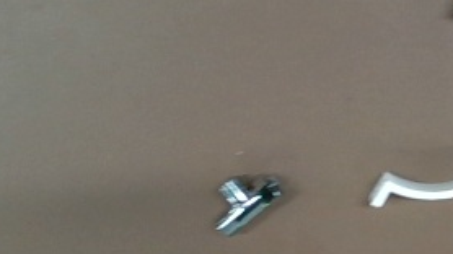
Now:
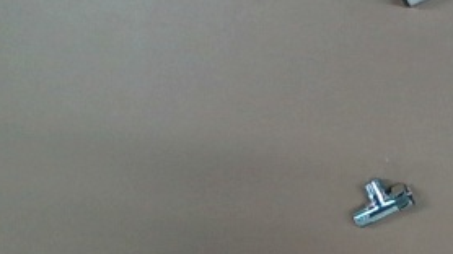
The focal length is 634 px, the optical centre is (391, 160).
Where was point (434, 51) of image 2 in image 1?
[258, 17]
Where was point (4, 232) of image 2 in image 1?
out of view
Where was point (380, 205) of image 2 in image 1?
[245, 206]
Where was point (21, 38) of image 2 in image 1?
out of view
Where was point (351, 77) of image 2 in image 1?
[171, 70]
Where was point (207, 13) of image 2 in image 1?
out of view
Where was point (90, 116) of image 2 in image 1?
out of view
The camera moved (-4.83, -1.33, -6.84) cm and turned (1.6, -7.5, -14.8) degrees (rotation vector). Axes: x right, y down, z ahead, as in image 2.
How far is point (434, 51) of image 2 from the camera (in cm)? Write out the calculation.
Same point in image 1: (258, 17)
Lens distortion: small
With the camera's turn undone = (258, 17) rotated by (-1.6, 7.5, 14.8) degrees = (380, 19)
Shift in x = 380 − 434 = -54 px
Pixels from centre = 380 − 391 = -11 px
Depth = (focal length × move right − pixels from centre × move ahead) ÷ shift = (634 × (-4.83) − (-11) × (-6.84)) ÷ (-54) = (-3062.22 − 75.24) ÷ (-54) = -3137.46 ÷ (-54) = 58.1 cm
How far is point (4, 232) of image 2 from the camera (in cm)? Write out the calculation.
Same point in image 1: out of view, so can't triangulate
Depth by eye ≈ 64.9 cm
